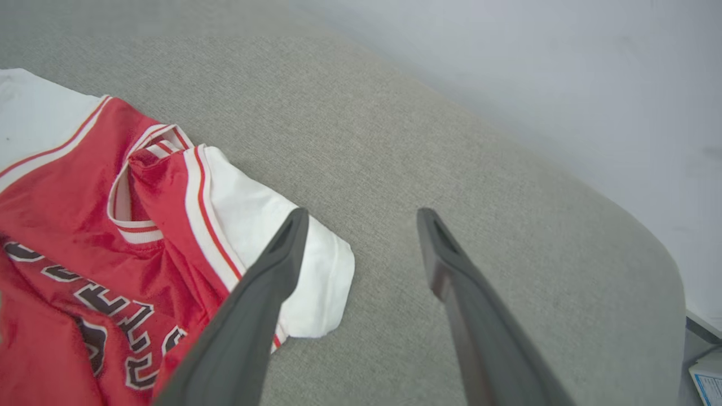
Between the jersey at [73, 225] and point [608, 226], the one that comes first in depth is the jersey at [73, 225].
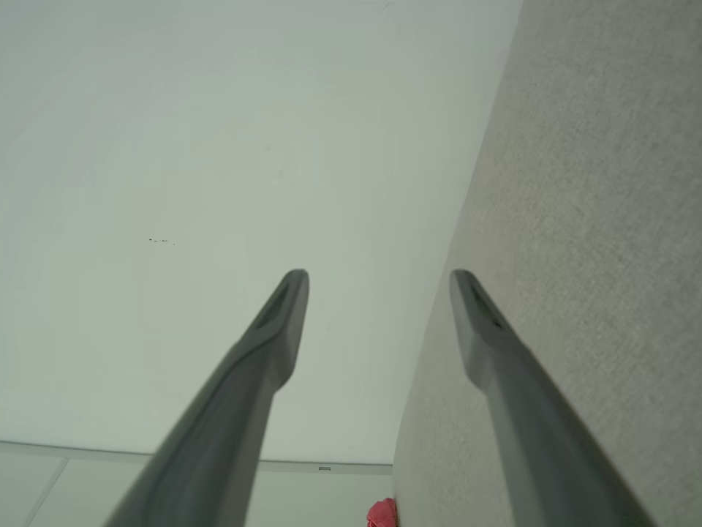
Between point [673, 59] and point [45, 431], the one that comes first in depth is point [673, 59].
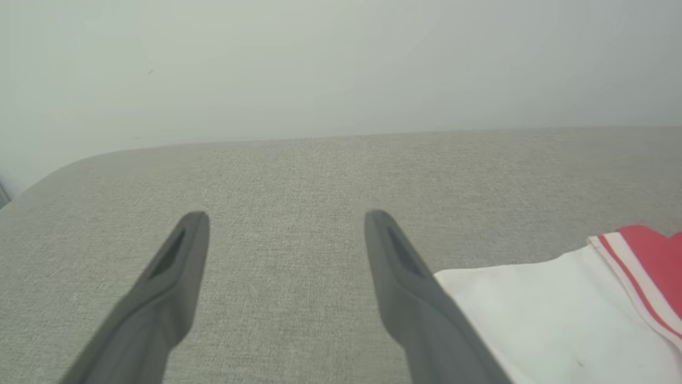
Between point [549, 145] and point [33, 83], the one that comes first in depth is point [549, 145].
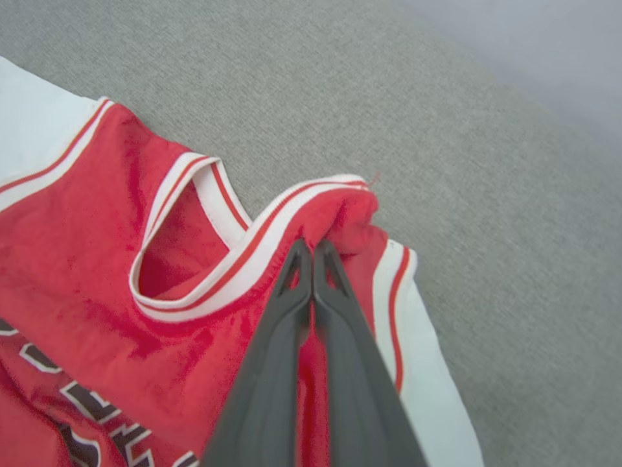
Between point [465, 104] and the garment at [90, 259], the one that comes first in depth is the garment at [90, 259].
